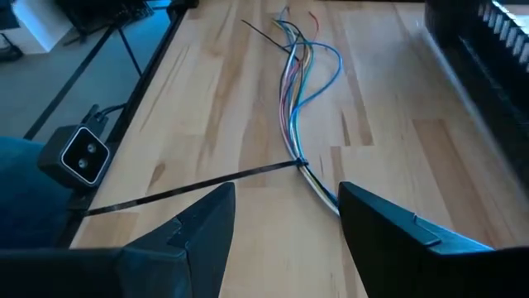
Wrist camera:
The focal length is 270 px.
lateral move to align with the black strip at (298,162) - right: 0.9 inches
the black strip at (298,162) approach depth from the jaw tips - 5.6 inches
